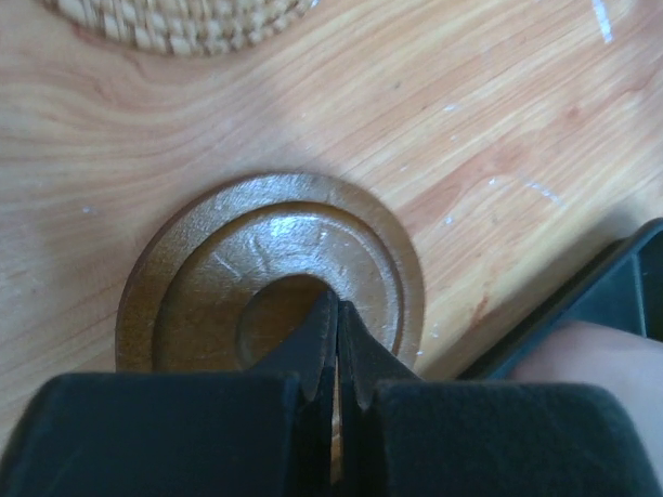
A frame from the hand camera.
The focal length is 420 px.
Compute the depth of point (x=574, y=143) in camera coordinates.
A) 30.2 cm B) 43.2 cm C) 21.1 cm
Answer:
C
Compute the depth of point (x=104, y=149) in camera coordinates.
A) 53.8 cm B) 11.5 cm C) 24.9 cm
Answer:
B
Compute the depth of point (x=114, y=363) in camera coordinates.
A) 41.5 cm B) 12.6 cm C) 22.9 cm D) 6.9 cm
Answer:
B
